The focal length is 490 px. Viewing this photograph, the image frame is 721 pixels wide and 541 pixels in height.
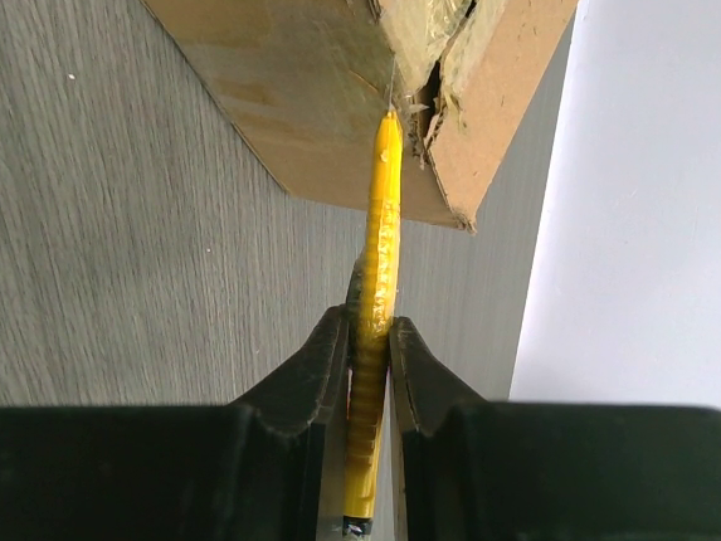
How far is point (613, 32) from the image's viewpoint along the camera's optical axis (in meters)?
0.632

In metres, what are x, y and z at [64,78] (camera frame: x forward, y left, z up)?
(0.172, 0.102, 0.067)

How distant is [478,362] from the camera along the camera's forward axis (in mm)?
663

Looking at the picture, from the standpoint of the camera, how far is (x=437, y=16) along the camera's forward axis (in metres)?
0.160

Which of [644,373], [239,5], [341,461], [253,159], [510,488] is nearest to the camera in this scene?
[510,488]

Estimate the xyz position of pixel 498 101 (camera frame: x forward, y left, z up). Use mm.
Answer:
(221, -63, 77)

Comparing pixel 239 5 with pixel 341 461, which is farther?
pixel 239 5

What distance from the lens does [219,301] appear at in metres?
0.257

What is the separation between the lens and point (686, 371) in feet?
2.325

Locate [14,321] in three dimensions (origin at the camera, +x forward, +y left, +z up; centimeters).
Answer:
(18.0, 12.4, -1.8)

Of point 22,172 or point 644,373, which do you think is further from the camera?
point 644,373

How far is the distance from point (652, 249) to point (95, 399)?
2.349 feet

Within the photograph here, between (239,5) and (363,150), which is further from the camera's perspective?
(363,150)

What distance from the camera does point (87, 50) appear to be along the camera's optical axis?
0.575ft

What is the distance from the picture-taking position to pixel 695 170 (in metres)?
0.627

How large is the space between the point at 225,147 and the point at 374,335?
0.148m

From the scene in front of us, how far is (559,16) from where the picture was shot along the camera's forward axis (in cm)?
25.9

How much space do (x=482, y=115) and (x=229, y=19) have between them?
0.350 feet

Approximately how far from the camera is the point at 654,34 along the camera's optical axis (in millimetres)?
607

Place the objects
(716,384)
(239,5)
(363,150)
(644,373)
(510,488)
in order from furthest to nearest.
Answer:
(644,373)
(716,384)
(363,150)
(239,5)
(510,488)

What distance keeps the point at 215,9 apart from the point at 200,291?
0.130 m

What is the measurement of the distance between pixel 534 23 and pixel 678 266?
58.1 centimetres

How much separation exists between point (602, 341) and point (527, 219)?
0.255m
